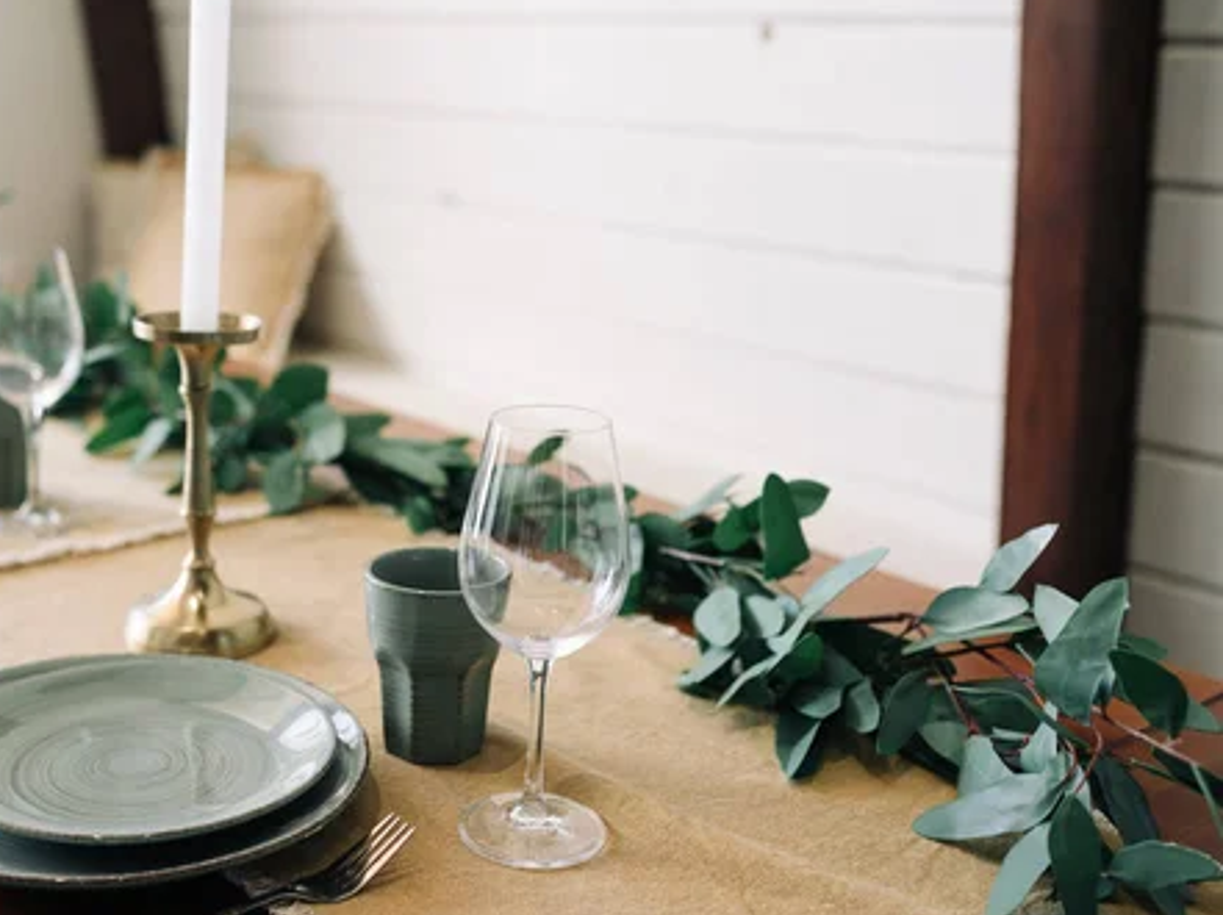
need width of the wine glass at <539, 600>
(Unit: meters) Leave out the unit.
0.08
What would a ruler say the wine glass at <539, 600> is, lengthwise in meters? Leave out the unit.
0.22
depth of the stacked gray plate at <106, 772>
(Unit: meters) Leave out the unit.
1.31
